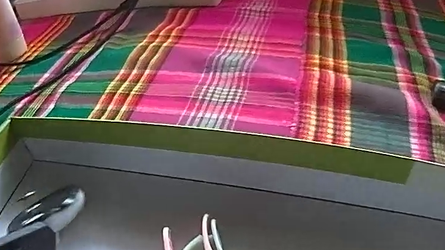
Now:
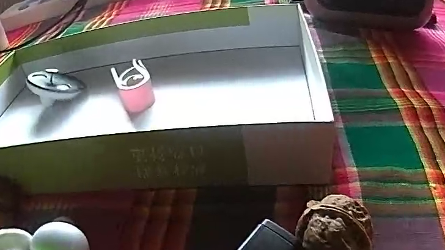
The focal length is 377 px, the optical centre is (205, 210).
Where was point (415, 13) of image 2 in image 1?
out of view
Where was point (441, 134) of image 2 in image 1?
out of view
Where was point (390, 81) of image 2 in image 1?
out of view
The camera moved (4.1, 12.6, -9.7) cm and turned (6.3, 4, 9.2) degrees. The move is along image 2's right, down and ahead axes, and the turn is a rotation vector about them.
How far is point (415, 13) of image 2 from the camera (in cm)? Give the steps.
Match in image 1: out of view, so can't triangulate
Estimated depth ~ 24.0 cm
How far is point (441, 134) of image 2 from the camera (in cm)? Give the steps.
Match in image 1: out of view, so can't triangulate
Estimated depth ~ 17.6 cm
